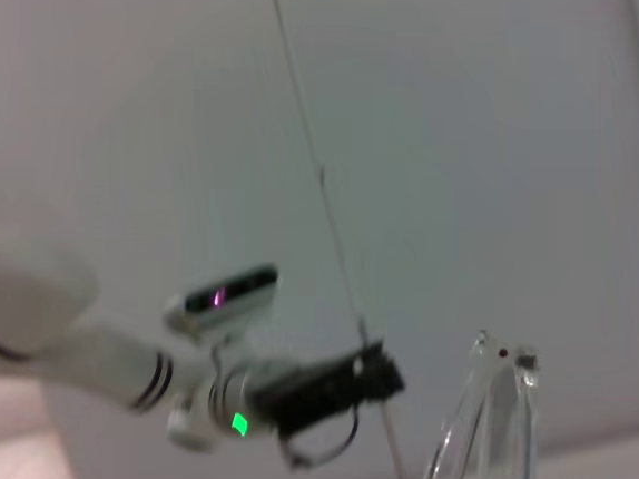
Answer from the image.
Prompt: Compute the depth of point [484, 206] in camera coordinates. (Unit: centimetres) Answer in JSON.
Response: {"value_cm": 72.0}

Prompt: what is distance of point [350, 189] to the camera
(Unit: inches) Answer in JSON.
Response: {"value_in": 28.3}

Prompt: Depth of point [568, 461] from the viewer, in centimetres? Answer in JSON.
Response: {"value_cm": 74.6}

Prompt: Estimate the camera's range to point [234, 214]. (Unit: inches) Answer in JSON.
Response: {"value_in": 28.4}

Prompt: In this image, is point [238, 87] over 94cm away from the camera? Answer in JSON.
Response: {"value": false}

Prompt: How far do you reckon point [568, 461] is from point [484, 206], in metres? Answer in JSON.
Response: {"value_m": 0.297}

